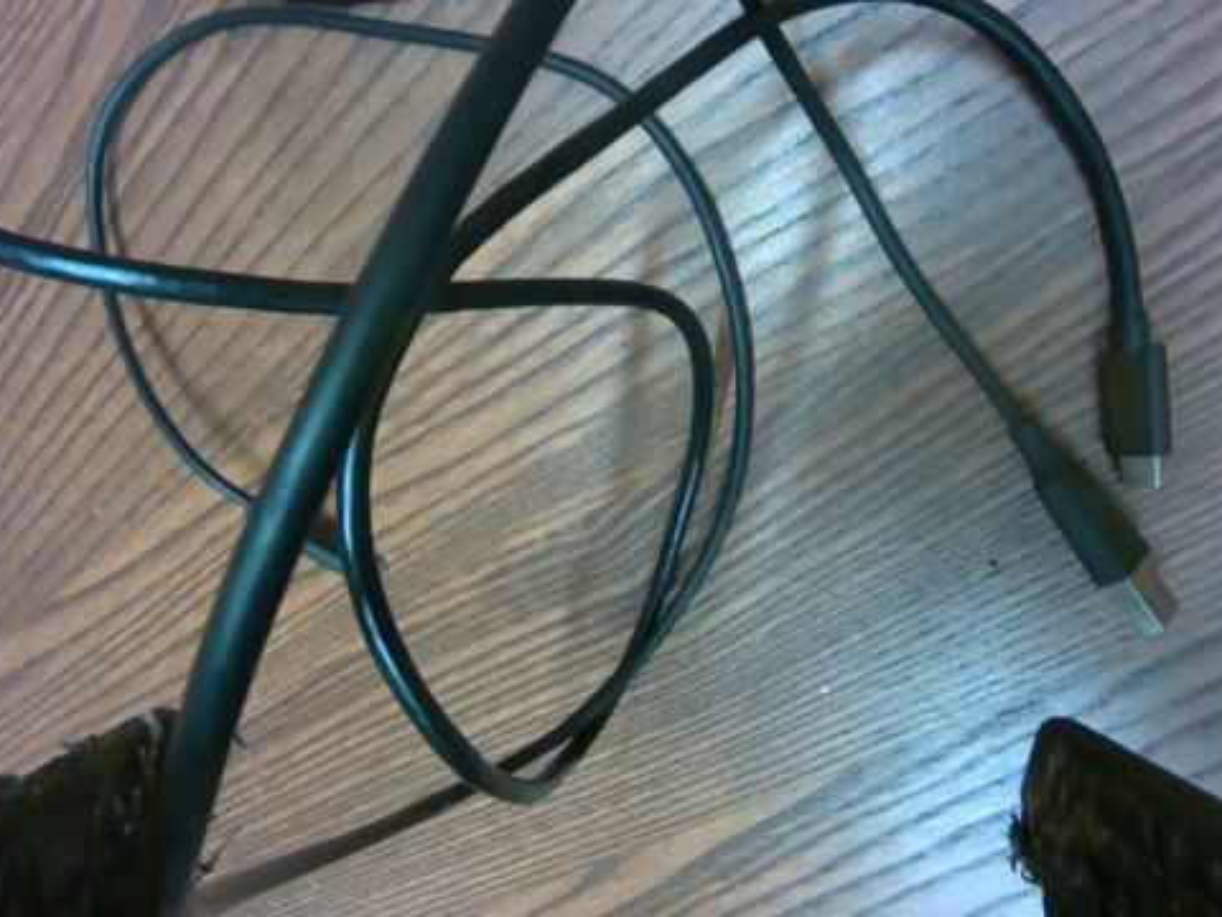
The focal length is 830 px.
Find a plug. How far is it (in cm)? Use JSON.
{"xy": [1101, 533], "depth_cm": 17.6}
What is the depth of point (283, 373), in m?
0.24
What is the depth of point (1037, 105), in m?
0.17
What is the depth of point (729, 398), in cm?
20.0
